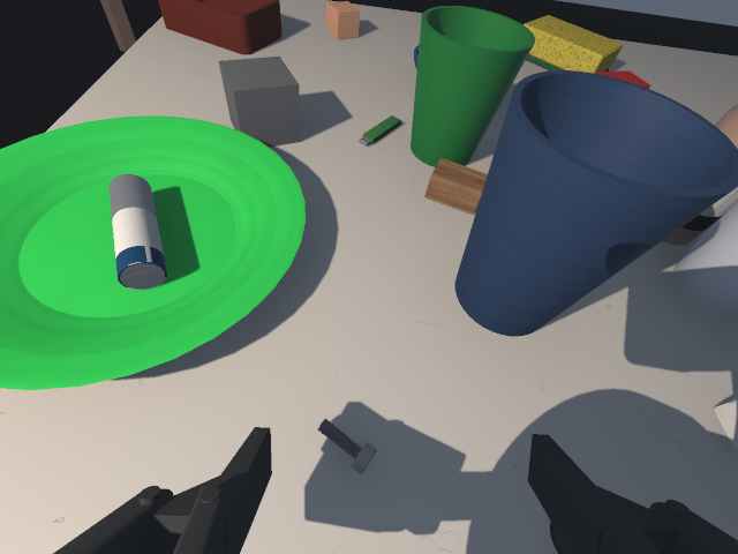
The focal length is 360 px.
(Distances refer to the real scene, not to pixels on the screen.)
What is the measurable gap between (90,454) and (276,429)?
72 millimetres

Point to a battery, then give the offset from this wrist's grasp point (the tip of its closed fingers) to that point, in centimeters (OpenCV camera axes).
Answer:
(136, 233), offset (-12.8, -8.2, 5.9)

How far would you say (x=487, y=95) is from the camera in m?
0.233

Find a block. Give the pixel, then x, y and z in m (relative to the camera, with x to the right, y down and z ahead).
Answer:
[456,186], at (0.059, -0.061, 0.245)

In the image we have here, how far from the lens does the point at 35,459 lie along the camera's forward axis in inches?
5.55

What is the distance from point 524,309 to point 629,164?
80 millimetres

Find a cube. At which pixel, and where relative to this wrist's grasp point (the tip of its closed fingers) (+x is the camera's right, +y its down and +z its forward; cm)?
(263, 99), offset (-8.3, -18.3, 12.5)

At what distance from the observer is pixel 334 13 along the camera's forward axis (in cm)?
39.7

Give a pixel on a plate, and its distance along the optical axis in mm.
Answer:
(69, 249), 197 mm

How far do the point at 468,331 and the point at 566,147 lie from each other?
4.08 inches

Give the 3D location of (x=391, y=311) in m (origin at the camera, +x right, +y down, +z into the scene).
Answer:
(0.012, 0.019, 0.200)

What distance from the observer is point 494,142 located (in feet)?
1.041

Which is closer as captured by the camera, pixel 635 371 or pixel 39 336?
pixel 39 336

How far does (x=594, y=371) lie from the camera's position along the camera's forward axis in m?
0.191

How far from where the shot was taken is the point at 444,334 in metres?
0.195

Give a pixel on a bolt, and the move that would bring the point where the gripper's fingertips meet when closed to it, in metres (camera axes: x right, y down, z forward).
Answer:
(348, 446), offset (-0.019, 0.009, 0.026)

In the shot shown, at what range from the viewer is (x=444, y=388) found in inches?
6.96

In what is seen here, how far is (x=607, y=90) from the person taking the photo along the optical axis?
15.4cm

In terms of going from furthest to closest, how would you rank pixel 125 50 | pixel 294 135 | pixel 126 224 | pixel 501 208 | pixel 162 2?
pixel 125 50 > pixel 162 2 > pixel 294 135 > pixel 126 224 > pixel 501 208

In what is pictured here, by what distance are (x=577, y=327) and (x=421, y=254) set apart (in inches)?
3.88

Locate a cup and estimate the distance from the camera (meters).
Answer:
[577, 207], 0.119 meters

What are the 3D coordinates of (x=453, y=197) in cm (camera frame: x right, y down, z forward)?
(5.9, -5.5, 25.2)

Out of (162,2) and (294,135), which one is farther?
(162,2)
